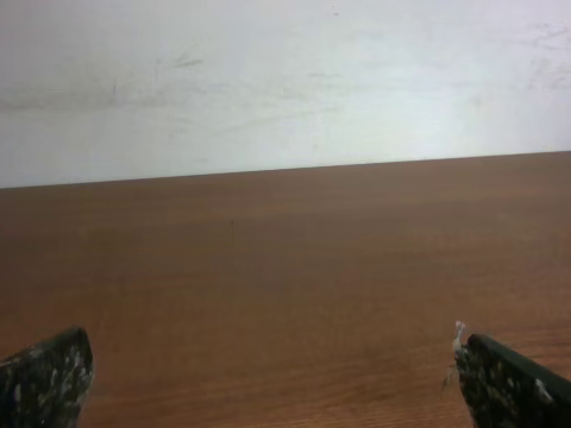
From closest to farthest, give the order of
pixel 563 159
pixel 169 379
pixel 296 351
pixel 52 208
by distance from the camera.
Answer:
pixel 169 379 < pixel 296 351 < pixel 52 208 < pixel 563 159

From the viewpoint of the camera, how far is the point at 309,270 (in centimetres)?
40.6

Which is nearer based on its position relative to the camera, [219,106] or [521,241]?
[521,241]

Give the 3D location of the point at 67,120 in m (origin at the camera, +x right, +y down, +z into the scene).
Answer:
(-0.324, -0.138, 0.568)

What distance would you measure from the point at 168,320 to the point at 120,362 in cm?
5.3

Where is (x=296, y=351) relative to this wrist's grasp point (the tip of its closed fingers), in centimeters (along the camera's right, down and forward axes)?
(1.0, 7.8, 21.8)

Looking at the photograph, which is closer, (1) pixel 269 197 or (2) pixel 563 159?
(1) pixel 269 197

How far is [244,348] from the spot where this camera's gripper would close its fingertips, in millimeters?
237

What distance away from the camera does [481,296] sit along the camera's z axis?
0.37 m

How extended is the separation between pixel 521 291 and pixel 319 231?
221mm

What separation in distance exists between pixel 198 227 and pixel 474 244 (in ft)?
1.08

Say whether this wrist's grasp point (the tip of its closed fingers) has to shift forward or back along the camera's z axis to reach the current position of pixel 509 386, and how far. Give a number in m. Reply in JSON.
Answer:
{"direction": "back", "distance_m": 0.017}

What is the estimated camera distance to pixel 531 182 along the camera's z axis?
58.4 cm

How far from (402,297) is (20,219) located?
49.1 cm

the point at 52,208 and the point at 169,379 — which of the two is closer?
the point at 169,379

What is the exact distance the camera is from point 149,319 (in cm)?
34.7

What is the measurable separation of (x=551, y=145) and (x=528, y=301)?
458 millimetres

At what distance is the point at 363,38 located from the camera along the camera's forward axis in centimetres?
56.3

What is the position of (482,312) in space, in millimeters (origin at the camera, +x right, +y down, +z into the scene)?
(178, 89, 348)

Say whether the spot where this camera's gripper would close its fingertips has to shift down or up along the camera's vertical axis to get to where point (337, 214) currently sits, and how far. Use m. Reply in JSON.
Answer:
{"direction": "up", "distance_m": 0.033}

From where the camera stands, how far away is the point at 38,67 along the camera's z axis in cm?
53.0

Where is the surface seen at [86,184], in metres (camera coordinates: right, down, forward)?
(-0.312, -0.046, 0.602)

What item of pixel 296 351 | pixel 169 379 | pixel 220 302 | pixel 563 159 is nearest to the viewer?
pixel 169 379

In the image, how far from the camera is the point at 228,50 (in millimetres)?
550

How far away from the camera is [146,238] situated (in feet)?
1.52

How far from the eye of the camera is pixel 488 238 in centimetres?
45.3

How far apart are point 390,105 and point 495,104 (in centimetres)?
18.1
